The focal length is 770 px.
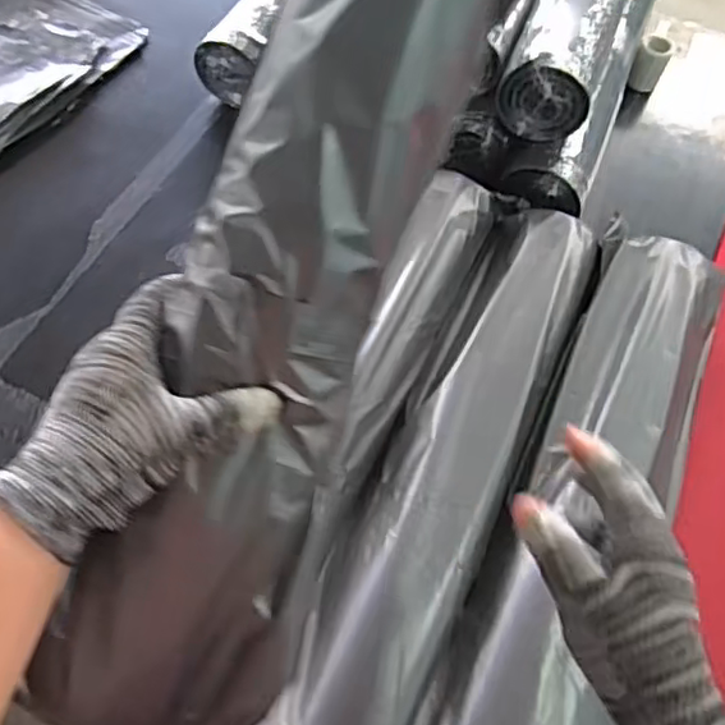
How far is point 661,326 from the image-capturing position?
0.748 metres

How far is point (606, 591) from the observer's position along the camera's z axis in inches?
15.29

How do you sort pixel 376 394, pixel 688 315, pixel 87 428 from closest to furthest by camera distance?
pixel 87 428, pixel 376 394, pixel 688 315

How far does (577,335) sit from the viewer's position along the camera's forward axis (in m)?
0.751

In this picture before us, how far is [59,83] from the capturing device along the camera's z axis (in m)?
0.899

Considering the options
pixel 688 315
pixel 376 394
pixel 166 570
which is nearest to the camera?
pixel 166 570

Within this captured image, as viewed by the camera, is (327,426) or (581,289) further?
(581,289)

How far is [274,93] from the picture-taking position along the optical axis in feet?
1.310

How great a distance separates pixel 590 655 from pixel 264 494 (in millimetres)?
177

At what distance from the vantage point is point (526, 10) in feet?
2.814

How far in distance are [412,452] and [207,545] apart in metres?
0.295

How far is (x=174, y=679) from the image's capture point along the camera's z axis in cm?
40.0

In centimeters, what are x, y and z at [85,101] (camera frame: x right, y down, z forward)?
(-34.3, -32.2, 90.9)

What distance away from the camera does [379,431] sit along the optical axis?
688mm

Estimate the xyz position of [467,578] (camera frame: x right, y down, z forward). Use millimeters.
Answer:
(81, 168, 623)

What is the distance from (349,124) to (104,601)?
0.273 metres

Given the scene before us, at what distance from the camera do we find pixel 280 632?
0.417m

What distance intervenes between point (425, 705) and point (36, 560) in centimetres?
34.0

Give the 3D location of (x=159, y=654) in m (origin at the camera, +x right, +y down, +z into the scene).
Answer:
(-0.104, 0.147, 0.396)

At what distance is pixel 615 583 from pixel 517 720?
230 mm

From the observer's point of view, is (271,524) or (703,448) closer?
(271,524)

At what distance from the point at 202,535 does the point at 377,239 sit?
0.588 ft
